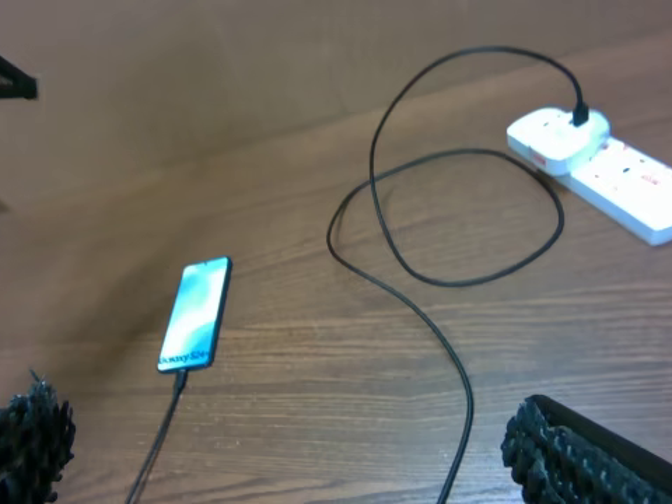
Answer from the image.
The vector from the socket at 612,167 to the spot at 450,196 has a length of one hundred fifty-nine millimetres.
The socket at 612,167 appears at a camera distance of four hundred fifty-eight millimetres.
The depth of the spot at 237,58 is six hundred seventy-two millimetres.
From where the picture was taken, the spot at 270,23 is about six hundred twenty-nine millimetres away.
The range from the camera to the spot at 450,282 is four hundred seventy millimetres.
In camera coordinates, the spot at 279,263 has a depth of five hundred seventy-one millimetres.
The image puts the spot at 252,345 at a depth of five hundred four millimetres.
